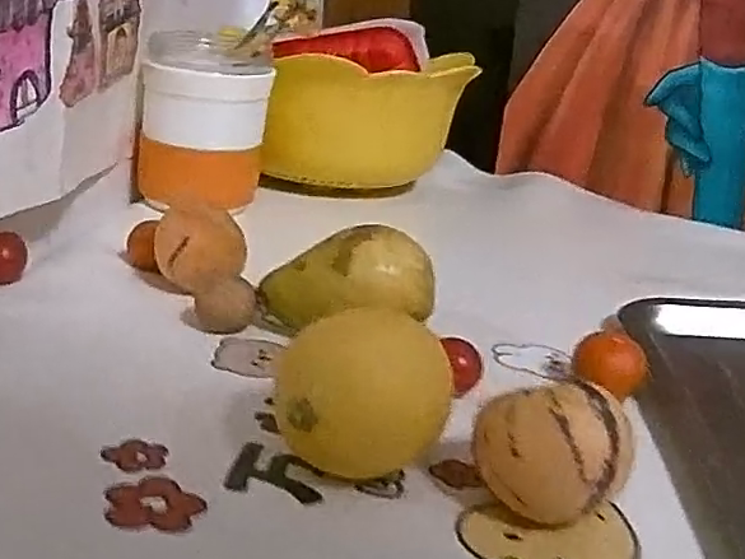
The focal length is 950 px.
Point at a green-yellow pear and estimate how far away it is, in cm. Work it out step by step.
Location: (348, 275)
Edges: (259, 283), (433, 269)
Apparent size = sqrt((433 - 259)^2 + (283 - 269)^2) = 175 px
Actual size: about 7.5 cm
Depth = focal length * actual size / apparent size = 950 * 7.5 / 175 = 40.7 cm
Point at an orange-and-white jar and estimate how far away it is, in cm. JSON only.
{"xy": [205, 133], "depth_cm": 56.3}
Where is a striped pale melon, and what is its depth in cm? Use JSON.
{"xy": [554, 453], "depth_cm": 26.8}
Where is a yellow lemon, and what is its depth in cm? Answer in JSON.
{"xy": [364, 390], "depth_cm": 28.5}
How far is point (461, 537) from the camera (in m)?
0.28
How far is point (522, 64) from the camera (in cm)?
97.0
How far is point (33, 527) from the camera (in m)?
0.26
